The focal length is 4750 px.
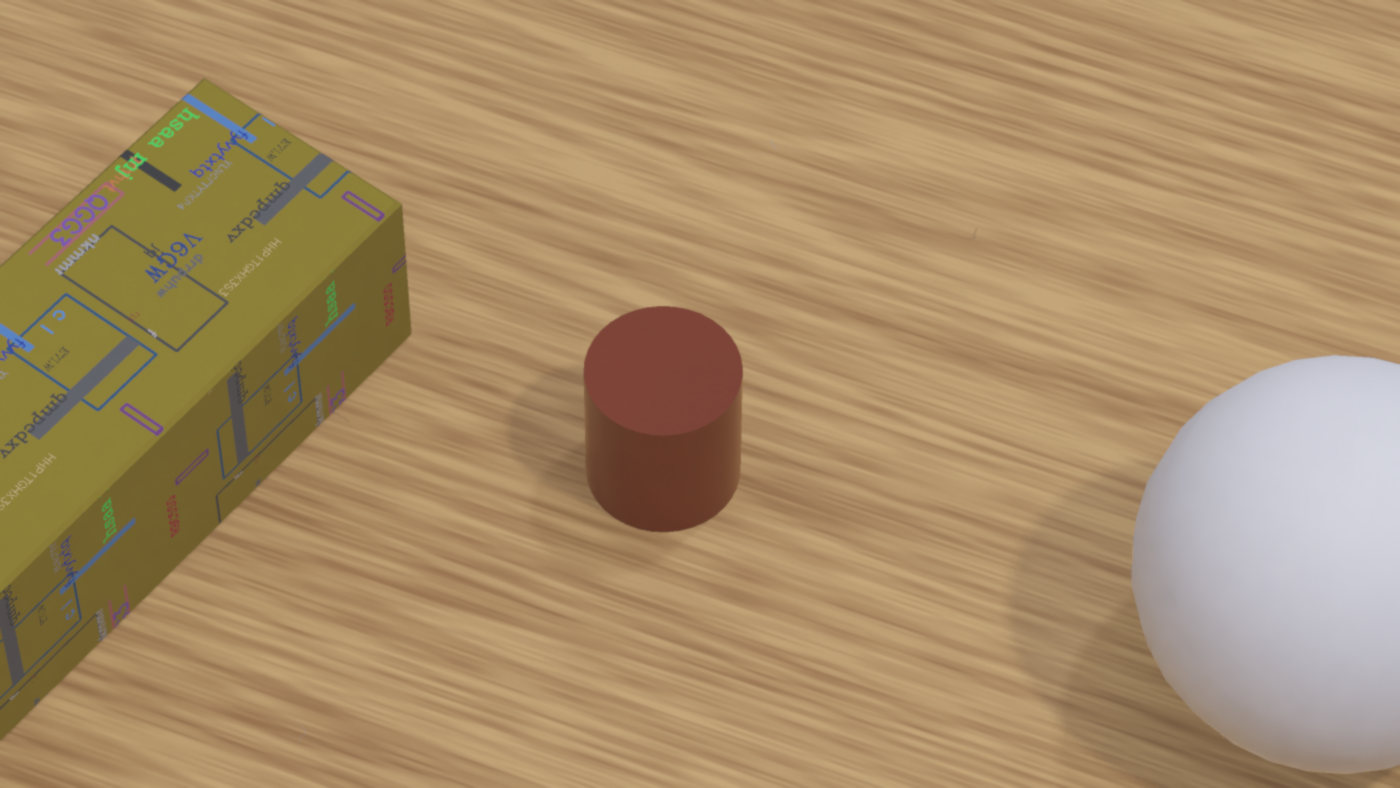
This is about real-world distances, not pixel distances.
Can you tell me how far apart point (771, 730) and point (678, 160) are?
0.12 m

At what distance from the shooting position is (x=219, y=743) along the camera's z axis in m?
0.78

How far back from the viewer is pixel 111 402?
2.529 ft

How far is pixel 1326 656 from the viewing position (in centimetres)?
73.0

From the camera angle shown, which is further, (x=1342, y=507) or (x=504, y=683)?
(x=504, y=683)

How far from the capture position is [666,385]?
786 millimetres

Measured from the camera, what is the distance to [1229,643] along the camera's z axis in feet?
2.42

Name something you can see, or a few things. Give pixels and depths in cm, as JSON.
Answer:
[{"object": "cylinder", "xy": [663, 418], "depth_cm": 78.2}]

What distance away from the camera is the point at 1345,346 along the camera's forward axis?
82.7 centimetres

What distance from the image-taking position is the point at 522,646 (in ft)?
2.59

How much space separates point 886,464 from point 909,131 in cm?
7.3

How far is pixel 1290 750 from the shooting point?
0.75m

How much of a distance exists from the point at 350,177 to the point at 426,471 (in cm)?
5.2

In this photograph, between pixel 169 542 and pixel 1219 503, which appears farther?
pixel 169 542

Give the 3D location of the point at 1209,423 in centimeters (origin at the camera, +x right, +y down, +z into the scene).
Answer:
(8.0, 0.5, 75.0)

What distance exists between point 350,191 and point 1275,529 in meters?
0.17

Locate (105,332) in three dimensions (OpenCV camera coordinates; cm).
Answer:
(-9.7, -1.0, 77.9)
